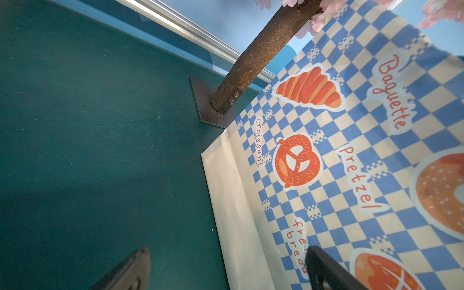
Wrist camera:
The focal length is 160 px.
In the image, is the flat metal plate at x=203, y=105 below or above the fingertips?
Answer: above
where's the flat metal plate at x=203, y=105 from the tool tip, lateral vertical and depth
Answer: left by 5.7 cm; up by 1.3 cm; forward by 32.0 cm
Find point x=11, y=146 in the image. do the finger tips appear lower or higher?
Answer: lower
